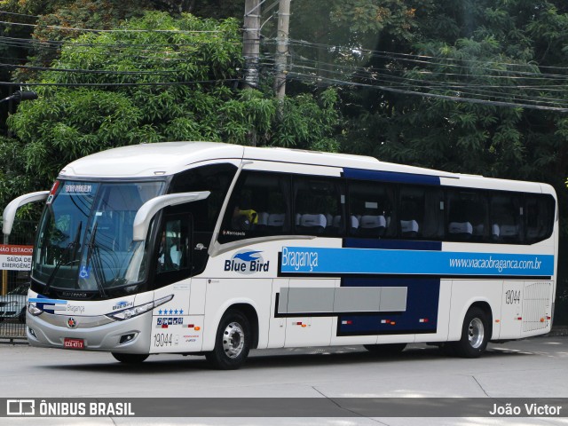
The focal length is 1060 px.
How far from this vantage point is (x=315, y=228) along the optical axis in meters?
18.2

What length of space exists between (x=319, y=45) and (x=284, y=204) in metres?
10.6

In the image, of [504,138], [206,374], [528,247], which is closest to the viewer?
[206,374]

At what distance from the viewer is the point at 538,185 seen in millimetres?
23328

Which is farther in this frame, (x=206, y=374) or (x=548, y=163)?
(x=548, y=163)

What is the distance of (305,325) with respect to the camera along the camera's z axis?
18.0m

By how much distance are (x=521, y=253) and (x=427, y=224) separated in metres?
3.24

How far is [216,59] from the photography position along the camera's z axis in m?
24.1

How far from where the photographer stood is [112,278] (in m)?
15.5

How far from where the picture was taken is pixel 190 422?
1057 centimetres

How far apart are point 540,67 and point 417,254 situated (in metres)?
10.5

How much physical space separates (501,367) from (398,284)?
2.41 metres

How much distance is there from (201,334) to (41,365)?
2878 millimetres

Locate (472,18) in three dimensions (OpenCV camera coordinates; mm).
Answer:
(5175, -5345, 29141)

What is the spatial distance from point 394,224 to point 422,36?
10693mm

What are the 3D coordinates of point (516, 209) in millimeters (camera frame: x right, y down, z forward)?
(4953, -66, 22578)

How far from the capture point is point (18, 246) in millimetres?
23094

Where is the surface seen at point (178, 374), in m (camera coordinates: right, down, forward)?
(-1.58, 2.41, 15.92)

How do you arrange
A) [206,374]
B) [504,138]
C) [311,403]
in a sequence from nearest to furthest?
[311,403], [206,374], [504,138]

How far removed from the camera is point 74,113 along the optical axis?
2348 cm

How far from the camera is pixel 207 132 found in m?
23.5

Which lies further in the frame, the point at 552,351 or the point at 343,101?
the point at 343,101

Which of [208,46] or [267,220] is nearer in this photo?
[267,220]
